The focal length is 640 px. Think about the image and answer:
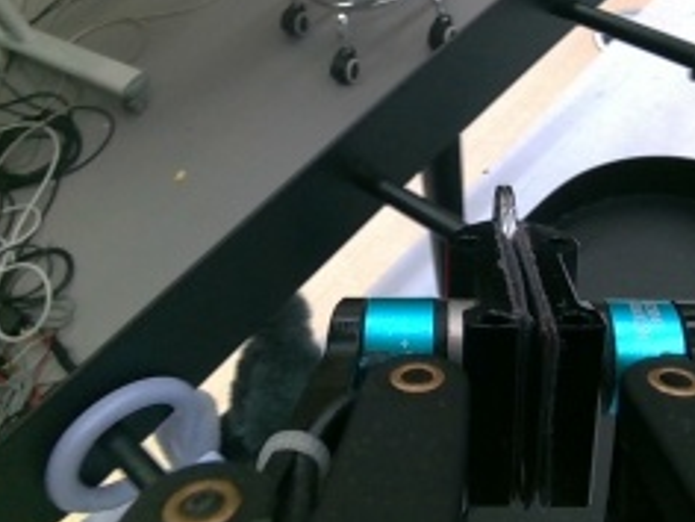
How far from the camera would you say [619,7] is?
404 millimetres

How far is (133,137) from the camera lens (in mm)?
1427

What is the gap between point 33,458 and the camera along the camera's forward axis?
112 mm

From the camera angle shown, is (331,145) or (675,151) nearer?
(331,145)

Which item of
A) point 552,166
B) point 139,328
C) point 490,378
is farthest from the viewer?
point 552,166

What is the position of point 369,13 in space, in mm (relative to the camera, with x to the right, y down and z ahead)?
(54, -573, 1474)

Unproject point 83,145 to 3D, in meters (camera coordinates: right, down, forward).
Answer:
(-0.549, -0.245, 1.443)

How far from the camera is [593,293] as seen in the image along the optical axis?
30.0 centimetres

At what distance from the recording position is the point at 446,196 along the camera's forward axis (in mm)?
181

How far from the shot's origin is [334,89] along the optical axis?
1372 mm

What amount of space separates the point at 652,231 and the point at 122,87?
1328 millimetres

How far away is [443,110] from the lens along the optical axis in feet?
0.456

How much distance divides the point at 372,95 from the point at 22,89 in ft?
2.717

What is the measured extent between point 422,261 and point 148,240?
40.25 inches

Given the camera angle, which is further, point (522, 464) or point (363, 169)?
point (363, 169)

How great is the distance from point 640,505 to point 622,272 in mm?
257

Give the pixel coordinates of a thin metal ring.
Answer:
[507,219]

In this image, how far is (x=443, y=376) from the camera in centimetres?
7.1
